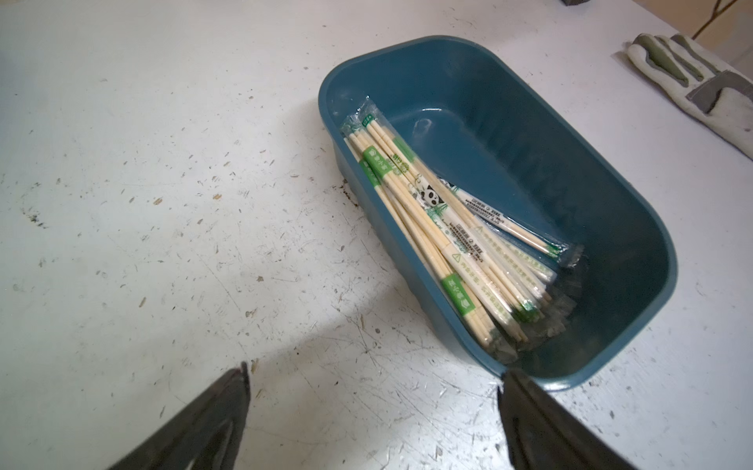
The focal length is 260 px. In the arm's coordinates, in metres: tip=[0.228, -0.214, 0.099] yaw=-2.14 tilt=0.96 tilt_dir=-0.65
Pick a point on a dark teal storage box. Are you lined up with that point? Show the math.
Dark teal storage box: pixel (482, 129)
Where the gripper would land if lowered vertically: (361, 382)
Gap right in the picture ≈ 0.120 m
Gap up in the picture ≈ 0.213 m
Picture right, in the arm's axes = (cos(yaw), sin(yaw)) = (cos(-2.14), sin(-2.14)) = (-0.539, -0.842)
Picture up, in the arm's axes = (-sin(yaw), cos(yaw)) = (0.842, -0.539)
Move = gap right × picture right + gap up × picture up = 0.120 × (-0.539, -0.842) + 0.213 × (0.842, -0.539) = (0.115, -0.216) m
Goal = tip + move = (0.228, -0.214) + (0.115, -0.216) = (0.343, -0.430) m
Length of the move = √(0.115² + (-0.216)²) = 0.245 m
Lined up (within 0.02 m)? 0.245 ≥ 0.02, so no
